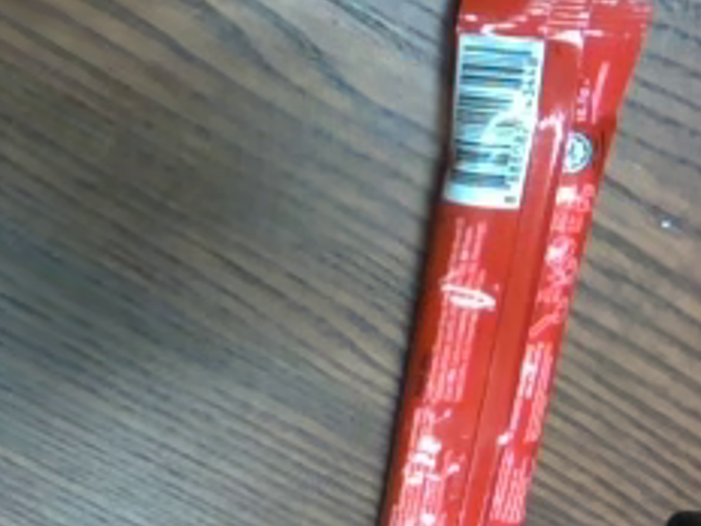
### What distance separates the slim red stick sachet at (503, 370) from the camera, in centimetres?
About 22.0 cm.

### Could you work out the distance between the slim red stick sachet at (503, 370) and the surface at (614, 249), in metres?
Roughly 0.034 m in a straight line.

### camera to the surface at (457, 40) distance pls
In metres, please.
0.198 m, roughly.

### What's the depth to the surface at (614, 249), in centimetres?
Roughly 22.3 cm.

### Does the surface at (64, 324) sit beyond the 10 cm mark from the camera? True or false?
true

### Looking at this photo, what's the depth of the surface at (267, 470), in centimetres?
Approximately 22.7 cm.

